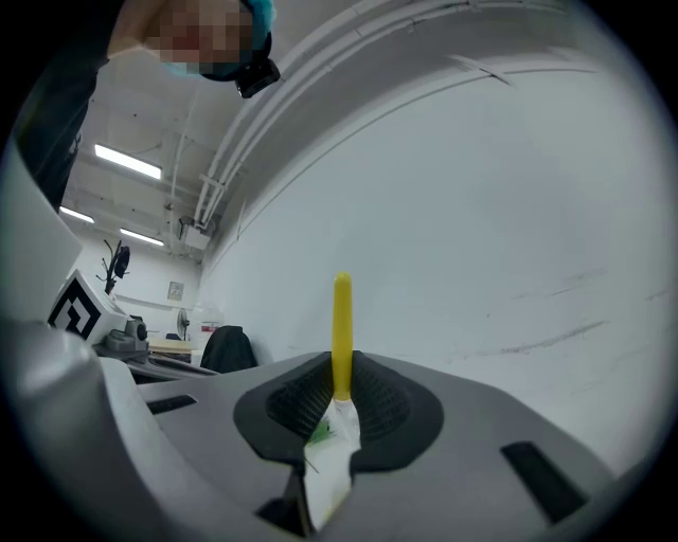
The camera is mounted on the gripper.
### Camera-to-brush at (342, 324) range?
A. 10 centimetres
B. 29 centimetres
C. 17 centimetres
A.

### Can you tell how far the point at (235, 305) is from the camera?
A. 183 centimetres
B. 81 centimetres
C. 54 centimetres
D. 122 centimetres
D.

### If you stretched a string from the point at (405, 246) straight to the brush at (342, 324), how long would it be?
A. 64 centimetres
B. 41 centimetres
B.

